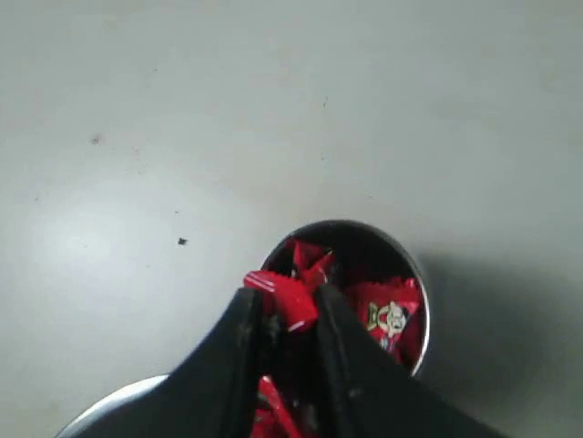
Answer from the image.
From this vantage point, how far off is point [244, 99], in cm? 29 centimeters
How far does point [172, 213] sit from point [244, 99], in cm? 9 centimeters
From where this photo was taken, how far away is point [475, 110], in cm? 24 centimeters
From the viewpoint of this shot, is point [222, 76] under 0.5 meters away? yes
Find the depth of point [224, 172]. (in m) 0.28 meters
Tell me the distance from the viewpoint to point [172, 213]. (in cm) 29 centimeters
